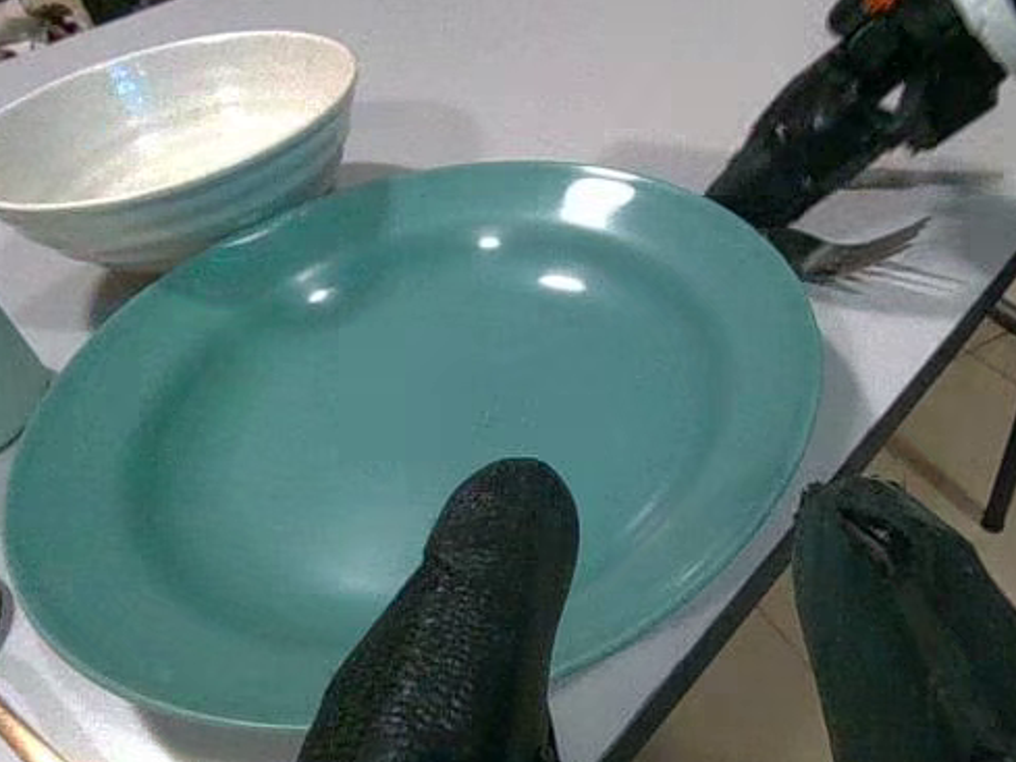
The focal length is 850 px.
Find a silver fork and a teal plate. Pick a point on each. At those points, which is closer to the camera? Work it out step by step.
Silver fork: at (819, 260), depth: about 30.6 cm
Teal plate: at (237, 468), depth: about 25.2 cm
Comparison: 25.2 < 30.6
Answer: teal plate
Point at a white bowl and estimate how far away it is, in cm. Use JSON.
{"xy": [163, 148], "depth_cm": 37.6}
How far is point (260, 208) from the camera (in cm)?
30.1
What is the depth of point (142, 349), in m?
0.266
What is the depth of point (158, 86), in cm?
37.8
